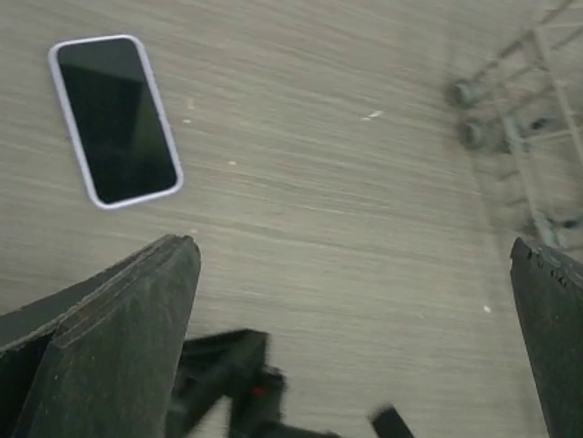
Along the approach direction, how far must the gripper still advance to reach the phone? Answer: 26.2 cm
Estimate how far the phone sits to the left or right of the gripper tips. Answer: 20.9 cm left
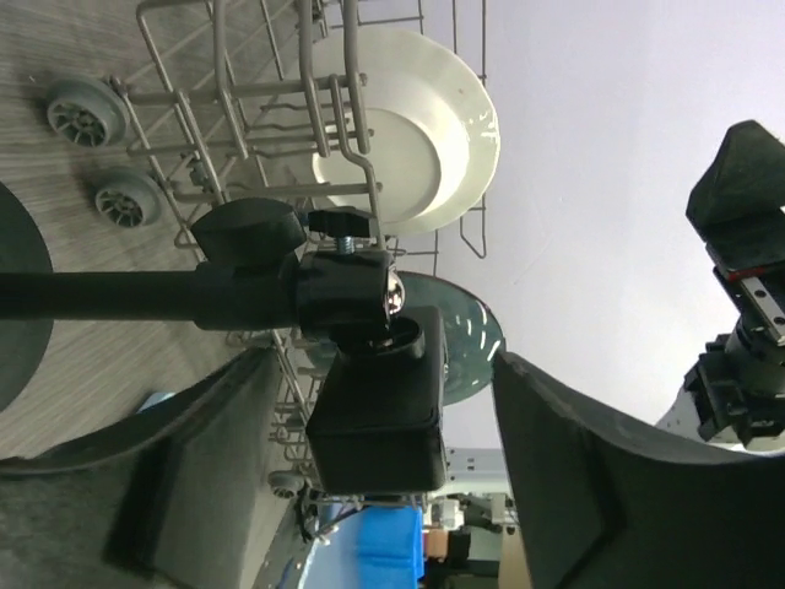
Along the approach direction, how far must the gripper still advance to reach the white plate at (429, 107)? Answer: 28.1 cm
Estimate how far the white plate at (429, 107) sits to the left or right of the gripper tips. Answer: 3.5 cm right
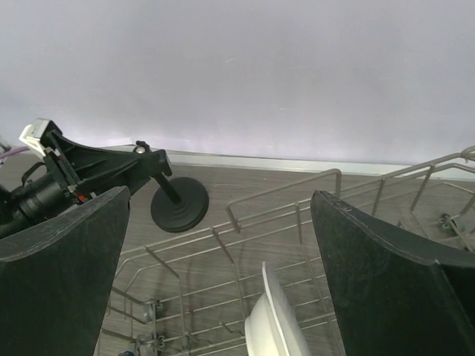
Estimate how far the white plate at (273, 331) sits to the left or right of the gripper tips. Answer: 4.3 cm right
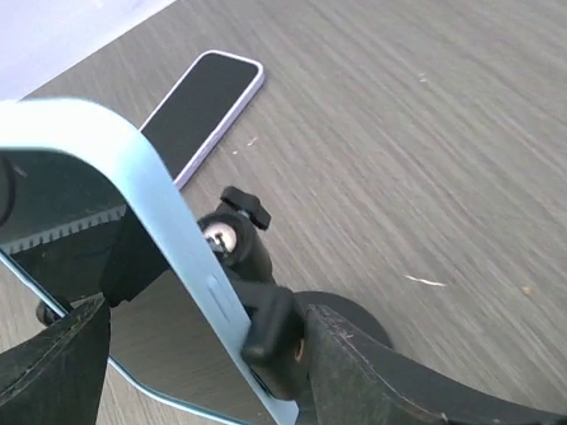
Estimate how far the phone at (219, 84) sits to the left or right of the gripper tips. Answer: 0.6 cm right
